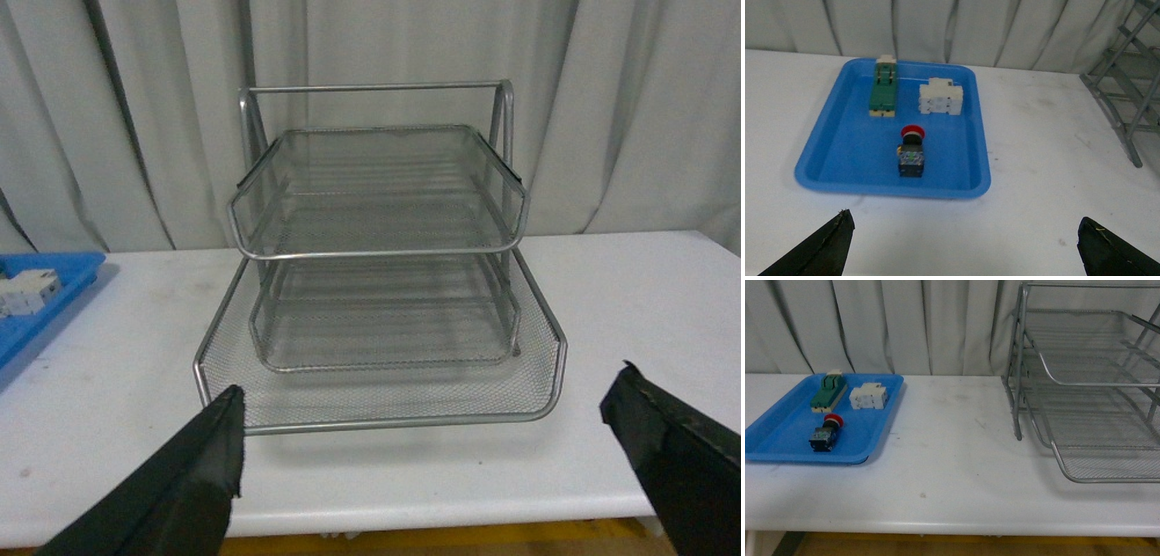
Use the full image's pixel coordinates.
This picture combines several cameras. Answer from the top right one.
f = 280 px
* **distance from fingertips to the blue tray near (x=846, y=152):** 36.4cm
* **the button near (x=912, y=152) depth (from camera):** 39.9cm
* **gripper lateral delta to the button near (x=912, y=152):** 4.3cm to the left
